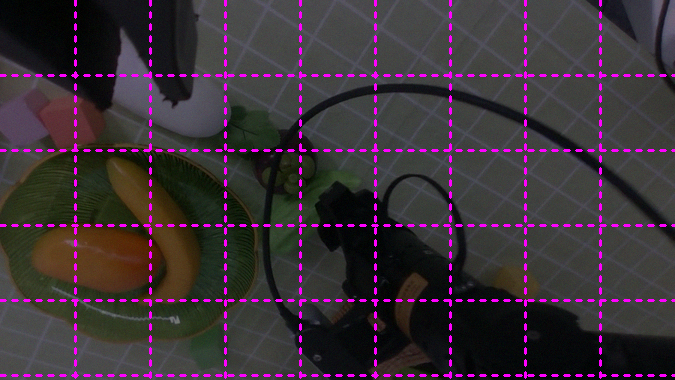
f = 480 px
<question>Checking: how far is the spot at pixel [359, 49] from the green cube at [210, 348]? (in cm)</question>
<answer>Close to 38.7 cm.</answer>
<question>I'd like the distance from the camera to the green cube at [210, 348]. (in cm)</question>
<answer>It's roughly 57.5 cm from the lens.</answer>
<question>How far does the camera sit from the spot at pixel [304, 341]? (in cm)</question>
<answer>Depth: 33.2 cm.</answer>
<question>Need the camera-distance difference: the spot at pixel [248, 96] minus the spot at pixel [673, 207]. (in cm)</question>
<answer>Looks like -14.1 cm.</answer>
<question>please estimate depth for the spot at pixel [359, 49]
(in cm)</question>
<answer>45.0 cm from the camera.</answer>
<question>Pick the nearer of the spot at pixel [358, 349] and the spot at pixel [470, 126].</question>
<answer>The spot at pixel [358, 349] sits closer.</answer>
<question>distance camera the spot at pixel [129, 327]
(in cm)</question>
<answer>That's 53.8 cm.</answer>
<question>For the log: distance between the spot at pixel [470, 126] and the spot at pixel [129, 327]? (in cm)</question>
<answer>~43.4 cm</answer>
